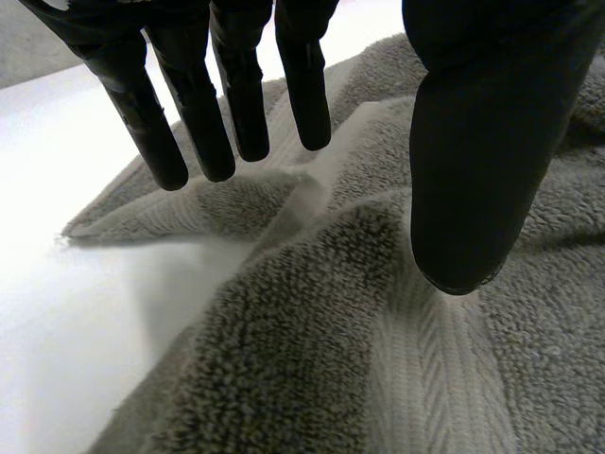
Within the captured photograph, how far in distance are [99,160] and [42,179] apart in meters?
0.047

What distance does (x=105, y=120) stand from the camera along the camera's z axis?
1.254 ft

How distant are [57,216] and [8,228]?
0.034 metres

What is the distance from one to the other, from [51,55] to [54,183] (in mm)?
406

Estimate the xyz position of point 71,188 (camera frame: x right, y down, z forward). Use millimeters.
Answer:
(-177, -32, 280)

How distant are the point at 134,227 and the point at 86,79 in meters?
0.414

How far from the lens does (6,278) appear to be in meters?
0.214

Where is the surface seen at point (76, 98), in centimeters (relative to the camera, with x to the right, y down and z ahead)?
(-28.1, -16.2, 45.5)

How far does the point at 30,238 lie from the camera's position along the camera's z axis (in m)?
0.239

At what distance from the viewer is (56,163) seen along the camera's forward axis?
319 mm

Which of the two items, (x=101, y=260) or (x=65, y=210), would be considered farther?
(x=65, y=210)

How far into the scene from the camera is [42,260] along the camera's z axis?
0.220 meters

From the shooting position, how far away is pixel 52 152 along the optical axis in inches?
13.32

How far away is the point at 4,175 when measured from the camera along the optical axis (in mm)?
318

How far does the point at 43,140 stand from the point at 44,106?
0.121 metres

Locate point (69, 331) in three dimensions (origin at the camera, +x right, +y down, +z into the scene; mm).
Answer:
(-114, 49, 179)

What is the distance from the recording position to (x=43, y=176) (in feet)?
0.996

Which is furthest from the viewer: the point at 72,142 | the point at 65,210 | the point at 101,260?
the point at 72,142

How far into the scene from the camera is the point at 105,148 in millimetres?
325

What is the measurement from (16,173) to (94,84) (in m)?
0.227

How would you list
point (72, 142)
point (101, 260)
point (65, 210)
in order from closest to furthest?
point (101, 260) → point (65, 210) → point (72, 142)
